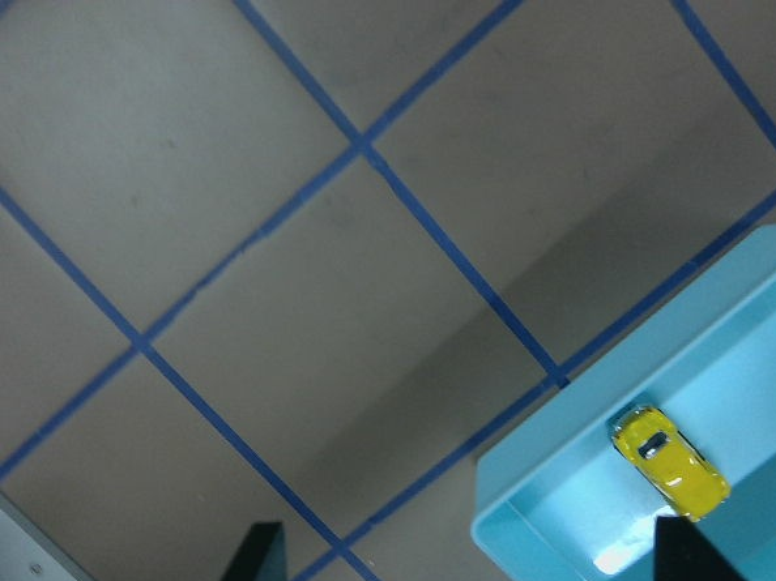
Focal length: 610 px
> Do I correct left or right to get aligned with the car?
right
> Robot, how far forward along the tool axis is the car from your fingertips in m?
~0.306 meters
